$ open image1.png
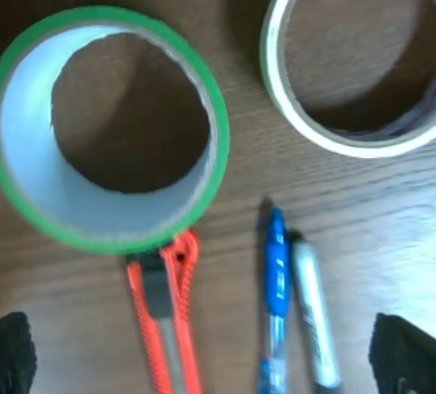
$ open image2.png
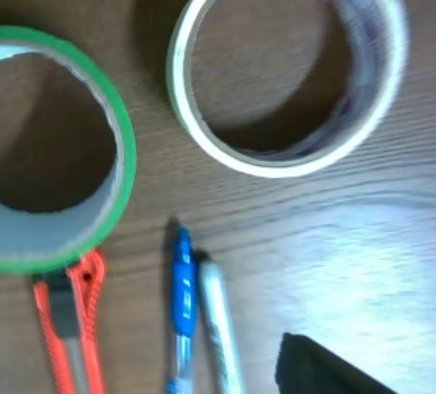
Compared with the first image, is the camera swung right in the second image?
yes
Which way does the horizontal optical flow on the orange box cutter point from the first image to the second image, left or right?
left
